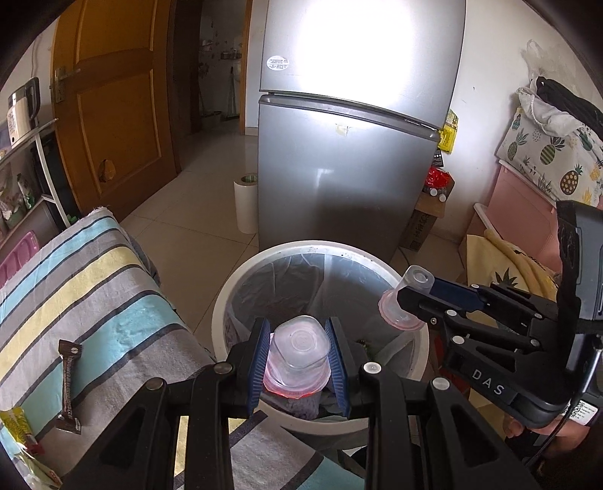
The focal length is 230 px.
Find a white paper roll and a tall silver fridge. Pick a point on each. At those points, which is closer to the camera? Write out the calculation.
White paper roll: at (246, 204), depth ≈ 92.2 cm
Tall silver fridge: at (354, 151), depth ≈ 52.5 cm
Comparison: 52.5 < 92.2
Closer to the camera: tall silver fridge
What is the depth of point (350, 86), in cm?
41.5
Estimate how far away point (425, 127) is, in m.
0.44
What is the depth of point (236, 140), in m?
2.08
